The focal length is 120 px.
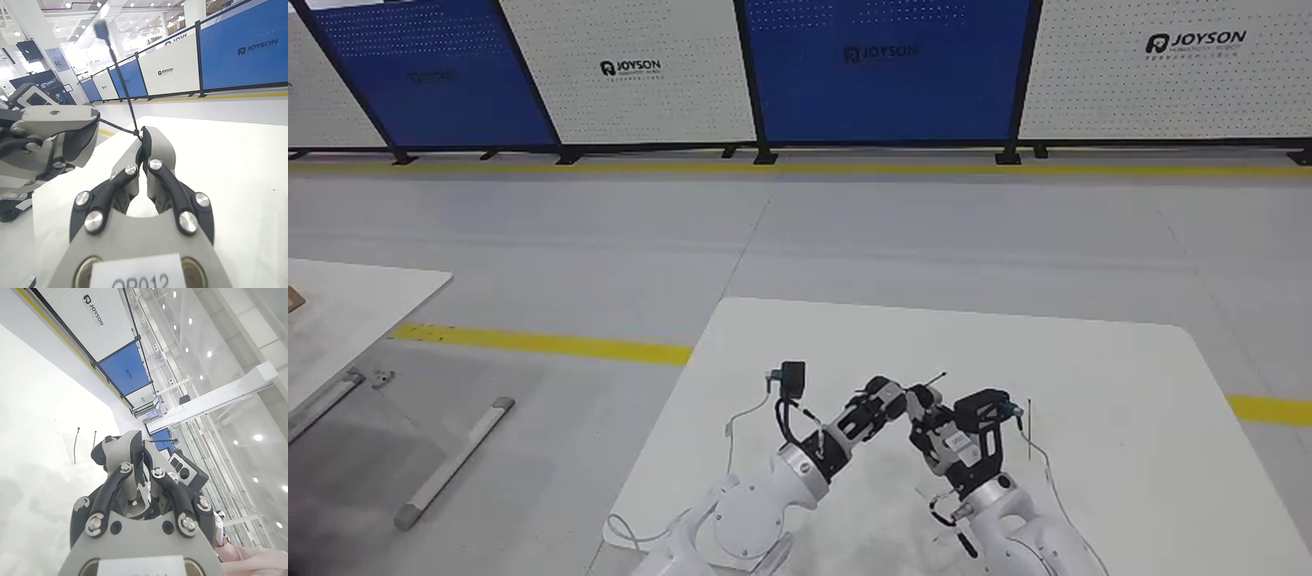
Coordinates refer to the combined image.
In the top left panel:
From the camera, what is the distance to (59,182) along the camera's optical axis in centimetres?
44.2

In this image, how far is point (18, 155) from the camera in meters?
0.118

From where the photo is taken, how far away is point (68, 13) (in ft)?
11.639

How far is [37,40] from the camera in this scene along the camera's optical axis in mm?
2627

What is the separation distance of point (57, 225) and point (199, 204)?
36.7cm

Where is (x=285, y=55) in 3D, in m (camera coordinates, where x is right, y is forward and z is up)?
(1.675, 1.248, 1.054)

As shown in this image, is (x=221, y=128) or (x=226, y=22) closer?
(x=221, y=128)

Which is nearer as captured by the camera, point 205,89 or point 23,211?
point 23,211

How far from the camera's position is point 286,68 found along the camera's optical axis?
1.304 meters

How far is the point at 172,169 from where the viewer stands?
0.092 meters

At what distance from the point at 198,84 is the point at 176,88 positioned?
0.501 meters

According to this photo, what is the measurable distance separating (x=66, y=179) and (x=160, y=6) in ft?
20.966

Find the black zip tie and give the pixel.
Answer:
[122,82]

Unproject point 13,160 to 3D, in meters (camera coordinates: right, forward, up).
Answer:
(-0.113, 0.114, -0.013)

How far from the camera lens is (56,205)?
0.362 m

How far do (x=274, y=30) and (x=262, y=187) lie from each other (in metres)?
2.105

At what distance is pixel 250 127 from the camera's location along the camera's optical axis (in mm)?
336

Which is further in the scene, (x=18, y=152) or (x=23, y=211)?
(x=23, y=211)
